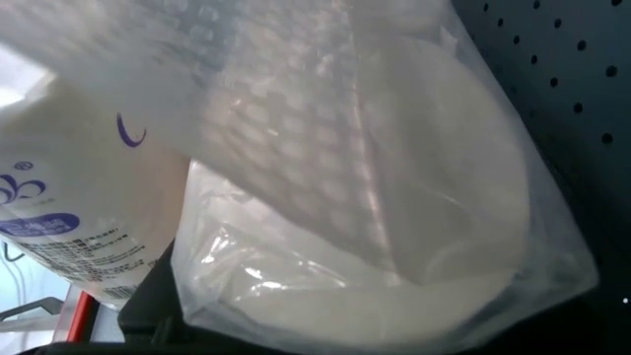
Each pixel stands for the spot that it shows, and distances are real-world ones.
point-to-point distance pixel column 603, row 94–pixel column 79, row 244	26.8 centimetres.
pixel column 588, row 118 range from camera	19.0 centimetres.
measured depth of pixel column 600, row 195	18.2 centimetres.
